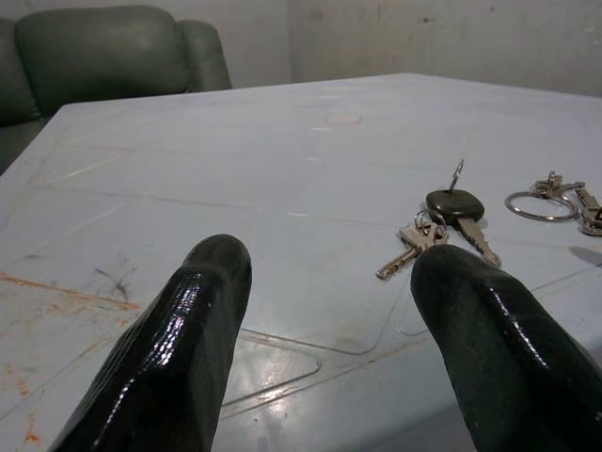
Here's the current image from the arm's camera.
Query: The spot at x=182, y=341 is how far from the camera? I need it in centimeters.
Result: 6cm
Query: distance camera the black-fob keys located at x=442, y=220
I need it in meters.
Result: 0.25m
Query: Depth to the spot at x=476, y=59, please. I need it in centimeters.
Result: 91cm
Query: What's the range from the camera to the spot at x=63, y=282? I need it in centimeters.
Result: 21cm
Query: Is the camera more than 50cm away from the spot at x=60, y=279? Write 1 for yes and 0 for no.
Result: 0
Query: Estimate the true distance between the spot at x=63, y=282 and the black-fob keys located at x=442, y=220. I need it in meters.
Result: 0.23m
